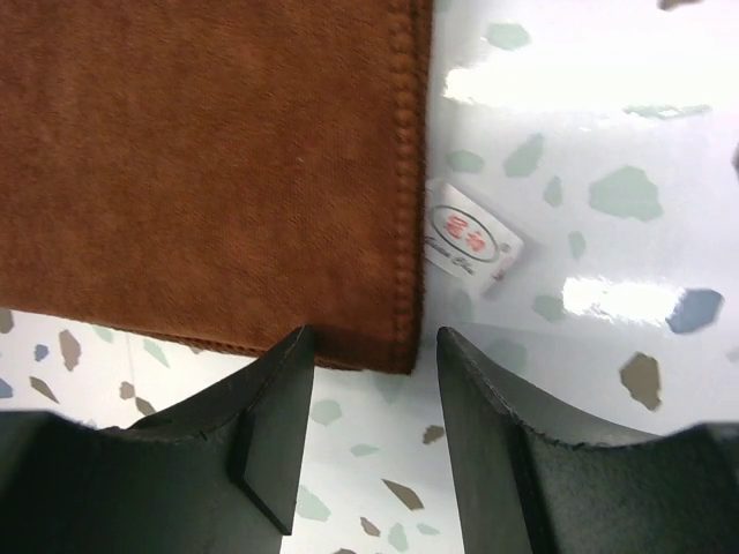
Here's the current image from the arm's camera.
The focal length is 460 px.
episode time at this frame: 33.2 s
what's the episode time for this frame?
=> 33.2 s
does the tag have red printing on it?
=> yes
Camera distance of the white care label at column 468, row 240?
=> Approximately 6 in.
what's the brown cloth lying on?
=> a white speckled surface
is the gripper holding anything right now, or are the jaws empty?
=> nothing gripped, jaws open
